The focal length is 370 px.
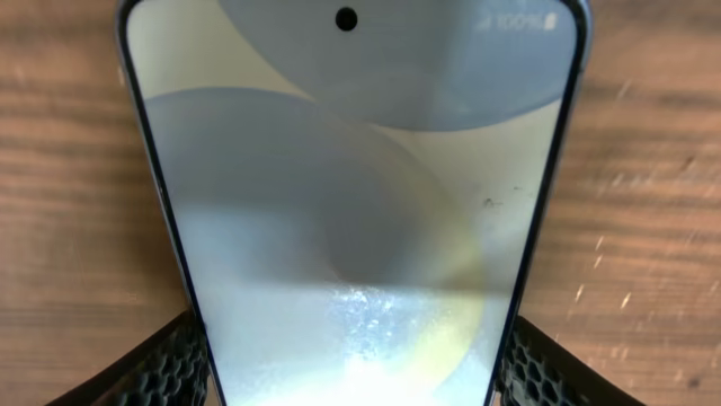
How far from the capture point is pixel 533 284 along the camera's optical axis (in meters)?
0.091

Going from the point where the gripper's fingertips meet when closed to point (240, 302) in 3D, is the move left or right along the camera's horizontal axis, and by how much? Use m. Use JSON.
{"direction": "left", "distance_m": 0.026}

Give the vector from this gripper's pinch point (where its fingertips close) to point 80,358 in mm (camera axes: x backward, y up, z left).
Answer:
(-10, -11, 81)

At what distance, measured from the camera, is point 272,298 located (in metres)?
0.081

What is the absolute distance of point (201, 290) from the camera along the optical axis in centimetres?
8.0

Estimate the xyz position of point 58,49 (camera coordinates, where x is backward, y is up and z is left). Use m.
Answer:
(-0.066, 0.028, 0.055)

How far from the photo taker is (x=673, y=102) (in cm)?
6.9

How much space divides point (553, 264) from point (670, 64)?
47 mm

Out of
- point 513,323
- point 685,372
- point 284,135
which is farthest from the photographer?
point 685,372

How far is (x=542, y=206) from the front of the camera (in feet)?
0.233

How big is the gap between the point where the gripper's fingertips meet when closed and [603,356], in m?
0.071

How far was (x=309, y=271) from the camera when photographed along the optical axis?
0.253 feet

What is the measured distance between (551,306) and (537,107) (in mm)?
57

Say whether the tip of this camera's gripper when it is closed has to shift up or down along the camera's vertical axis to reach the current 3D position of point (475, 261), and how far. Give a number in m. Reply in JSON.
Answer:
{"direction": "up", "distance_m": 0.022}

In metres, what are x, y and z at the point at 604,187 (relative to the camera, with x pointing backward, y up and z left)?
(-0.078, 0.003, -0.052)

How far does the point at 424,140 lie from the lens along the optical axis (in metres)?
0.064

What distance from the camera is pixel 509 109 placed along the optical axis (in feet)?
0.202

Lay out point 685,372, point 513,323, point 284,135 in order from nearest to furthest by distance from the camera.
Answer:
point 284,135
point 513,323
point 685,372

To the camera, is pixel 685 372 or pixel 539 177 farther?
pixel 685 372

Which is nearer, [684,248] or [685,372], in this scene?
[684,248]

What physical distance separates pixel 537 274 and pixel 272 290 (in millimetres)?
63

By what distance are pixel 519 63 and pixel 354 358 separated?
72 mm

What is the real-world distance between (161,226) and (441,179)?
0.209 feet

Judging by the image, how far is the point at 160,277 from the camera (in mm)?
91

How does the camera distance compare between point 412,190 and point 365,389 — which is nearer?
point 412,190

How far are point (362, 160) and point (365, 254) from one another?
2.0cm

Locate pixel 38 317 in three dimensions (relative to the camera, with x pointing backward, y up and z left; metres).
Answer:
(-0.098, -0.031, 0.087)
